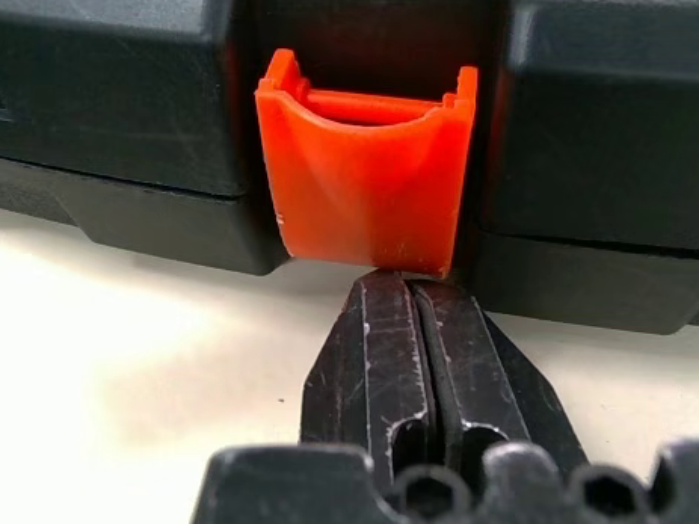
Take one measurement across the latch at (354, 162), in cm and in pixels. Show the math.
Real size ≈ 2.4 cm
Edge pixels: (264, 154), (465, 173)
Apparent size = √((465 - 264)² + (173 - 154)²) = 202 px
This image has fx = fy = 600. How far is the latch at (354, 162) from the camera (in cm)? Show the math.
Distance from the camera = focal length · real size / apparent size = 600 · 2.4 / 202 = 7.1 cm
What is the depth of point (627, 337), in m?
0.101
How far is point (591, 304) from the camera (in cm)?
9.2
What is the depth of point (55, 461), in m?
0.096
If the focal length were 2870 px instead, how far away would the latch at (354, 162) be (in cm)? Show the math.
Distance from the camera = focal length · real size / apparent size = 2870 · 2.4 / 202 = 34.1 cm
